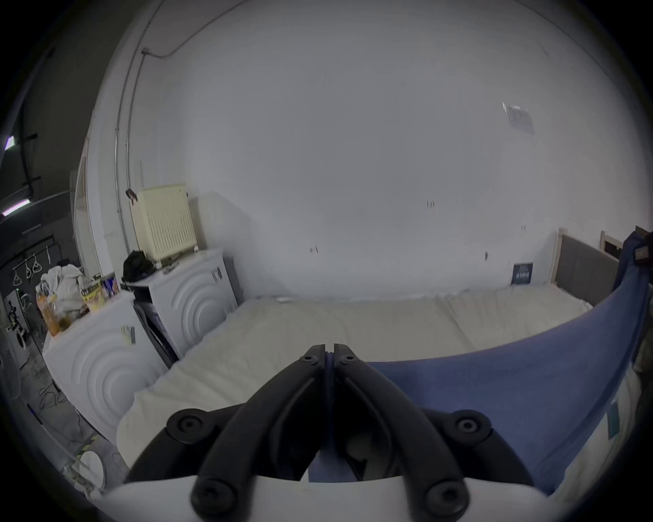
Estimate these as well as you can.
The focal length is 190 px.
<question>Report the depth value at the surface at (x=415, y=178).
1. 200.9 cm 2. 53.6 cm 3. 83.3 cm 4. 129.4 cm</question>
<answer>3. 83.3 cm</answer>
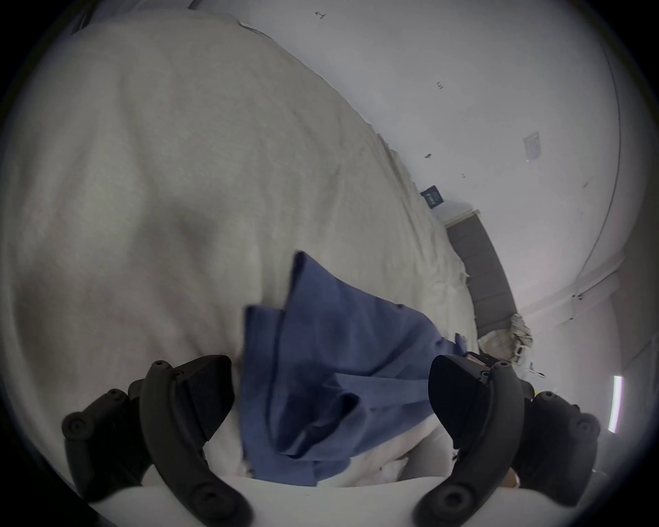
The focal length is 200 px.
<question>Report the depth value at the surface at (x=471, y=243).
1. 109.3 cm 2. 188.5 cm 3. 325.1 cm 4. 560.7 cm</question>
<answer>1. 109.3 cm</answer>
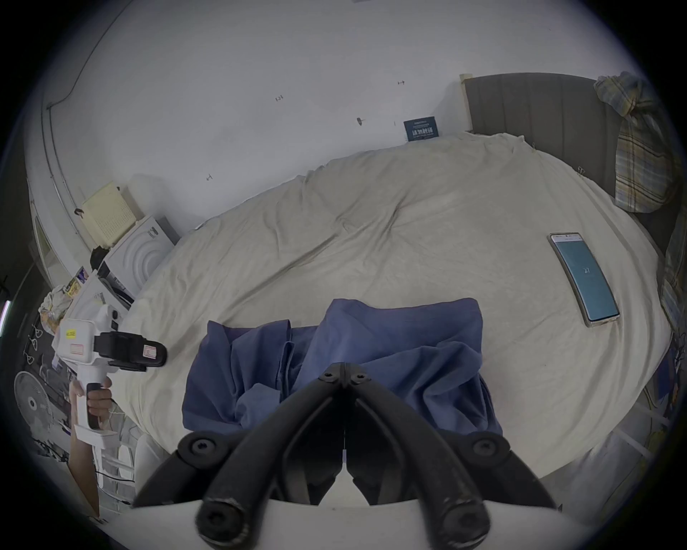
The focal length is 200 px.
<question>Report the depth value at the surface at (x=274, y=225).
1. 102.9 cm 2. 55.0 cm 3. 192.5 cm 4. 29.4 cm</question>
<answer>2. 55.0 cm</answer>
